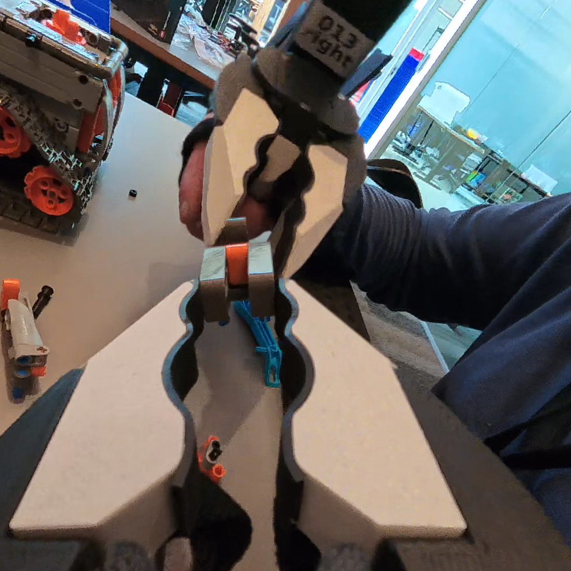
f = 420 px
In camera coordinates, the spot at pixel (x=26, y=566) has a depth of 2.0 inches.
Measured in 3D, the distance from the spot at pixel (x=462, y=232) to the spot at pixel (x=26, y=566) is 18.9 inches.
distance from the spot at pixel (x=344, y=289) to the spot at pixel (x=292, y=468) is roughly 15.9 inches
